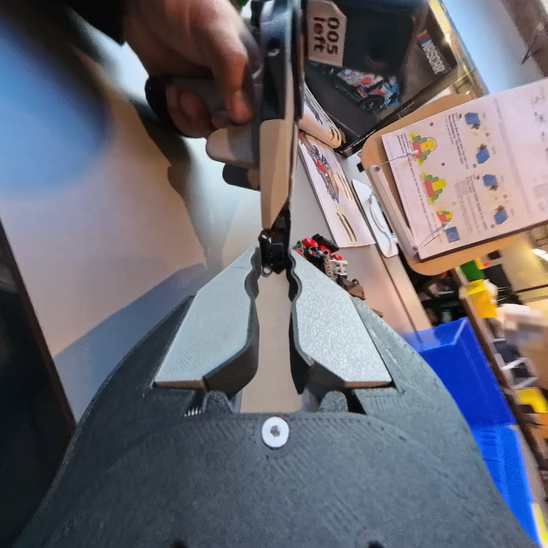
Input: Say whether the point at (0, 543) sits closer to the lens than the point at (90, 535) does. (yes/no)
Output: No.
Input: does the point at (334, 222) sit closer to the lens than the point at (415, 50) does
(yes/no)
Output: Yes.
Input: Tell me if the point at (506, 471) is farther away than the point at (30, 169). (yes/no)
Output: Yes.
